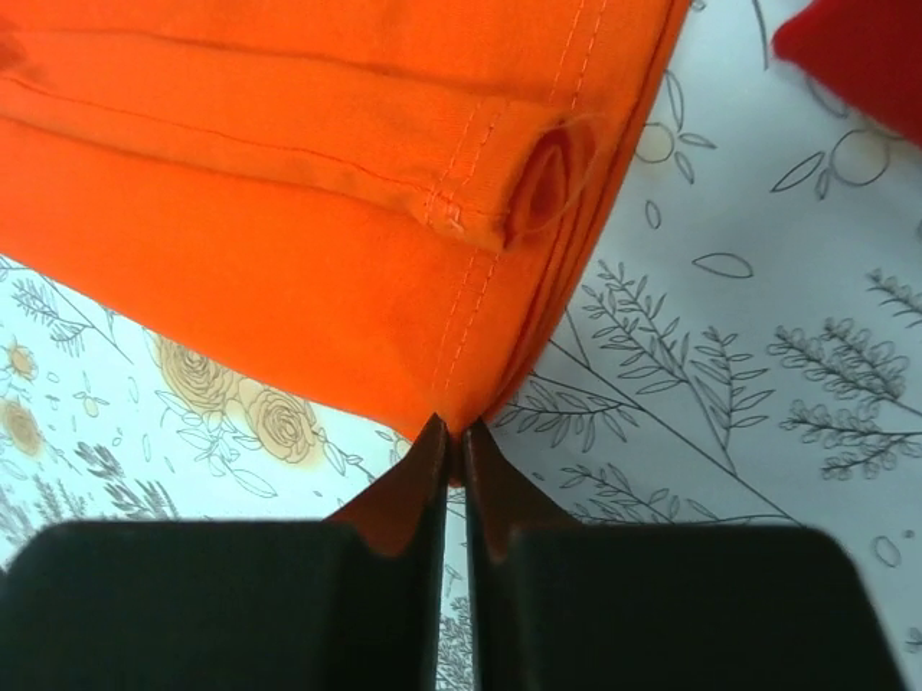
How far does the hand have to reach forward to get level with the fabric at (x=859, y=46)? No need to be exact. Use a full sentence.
Along where the gripper points, the separation between its tips and the fabric at (x=859, y=46) is 1 centimetre.
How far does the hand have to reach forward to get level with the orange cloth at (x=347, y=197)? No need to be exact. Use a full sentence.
Along where the gripper points, the separation between its tips and the orange cloth at (x=347, y=197) is 5 centimetres.
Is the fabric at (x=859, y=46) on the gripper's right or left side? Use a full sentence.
The side of the gripper that the fabric at (x=859, y=46) is on is the right.
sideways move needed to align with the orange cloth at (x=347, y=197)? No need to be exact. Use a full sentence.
To line the gripper up with the orange cloth at (x=347, y=197), it needs to move 3 centimetres left.
